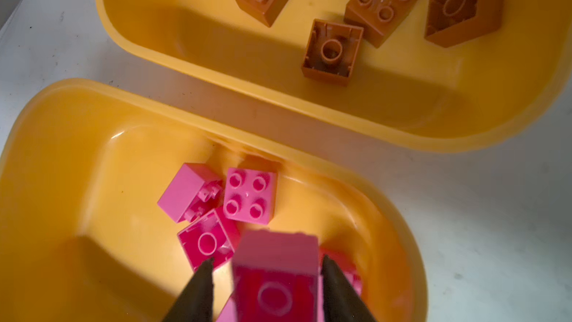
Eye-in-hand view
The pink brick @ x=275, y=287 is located 0.9 cm from the end effector's fingertips.
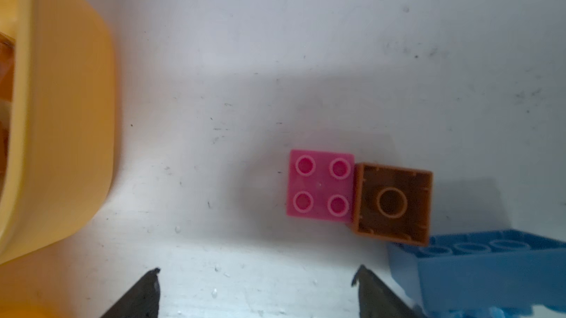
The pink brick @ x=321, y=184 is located 5.1 cm from the end effector's fingertips.
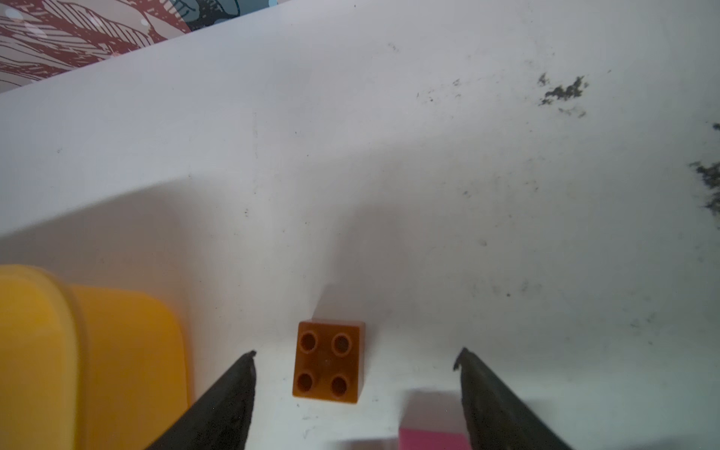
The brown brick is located 3.1 cm from the end effector's fingertips.
